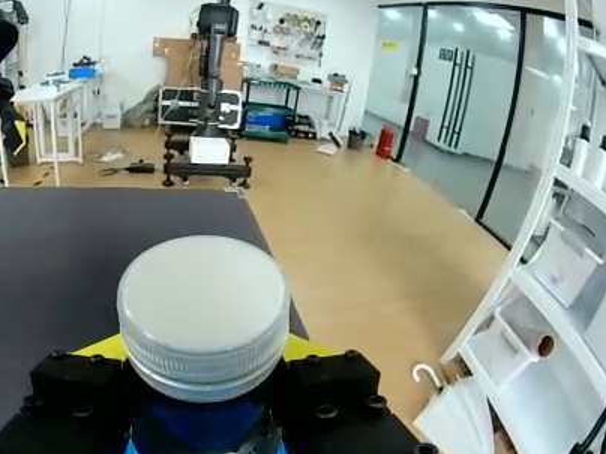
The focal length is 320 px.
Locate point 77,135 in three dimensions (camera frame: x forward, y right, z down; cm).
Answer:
(220.9, -195.7, -83.2)

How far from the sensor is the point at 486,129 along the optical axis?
2956 mm

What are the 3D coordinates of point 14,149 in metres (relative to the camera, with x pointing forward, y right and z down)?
(0.230, -0.306, -0.087)

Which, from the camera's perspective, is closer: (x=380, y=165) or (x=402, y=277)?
(x=402, y=277)

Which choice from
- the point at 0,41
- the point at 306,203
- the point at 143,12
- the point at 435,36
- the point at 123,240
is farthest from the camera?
the point at 435,36

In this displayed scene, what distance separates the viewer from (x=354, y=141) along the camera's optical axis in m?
4.125

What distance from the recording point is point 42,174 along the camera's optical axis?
6.142ft

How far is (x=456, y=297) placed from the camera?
1.840 metres

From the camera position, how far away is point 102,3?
256.0 centimetres

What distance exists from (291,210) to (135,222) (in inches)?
74.68

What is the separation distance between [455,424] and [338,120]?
4235 mm

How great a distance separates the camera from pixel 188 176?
2264 millimetres

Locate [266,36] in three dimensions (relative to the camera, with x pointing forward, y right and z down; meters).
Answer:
(3.669, -0.352, -2.523)

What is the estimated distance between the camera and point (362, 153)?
4102 mm

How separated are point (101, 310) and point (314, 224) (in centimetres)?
197.8

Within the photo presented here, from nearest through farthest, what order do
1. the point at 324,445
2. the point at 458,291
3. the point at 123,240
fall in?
1. the point at 324,445
2. the point at 123,240
3. the point at 458,291

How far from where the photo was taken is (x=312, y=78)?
421.0cm

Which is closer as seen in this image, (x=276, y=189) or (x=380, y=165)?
(x=276, y=189)

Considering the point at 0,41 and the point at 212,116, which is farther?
the point at 212,116

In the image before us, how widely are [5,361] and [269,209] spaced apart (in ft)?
6.909

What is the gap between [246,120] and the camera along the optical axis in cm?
367.3

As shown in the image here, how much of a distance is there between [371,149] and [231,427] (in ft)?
15.290

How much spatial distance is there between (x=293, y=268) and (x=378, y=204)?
4.361 ft
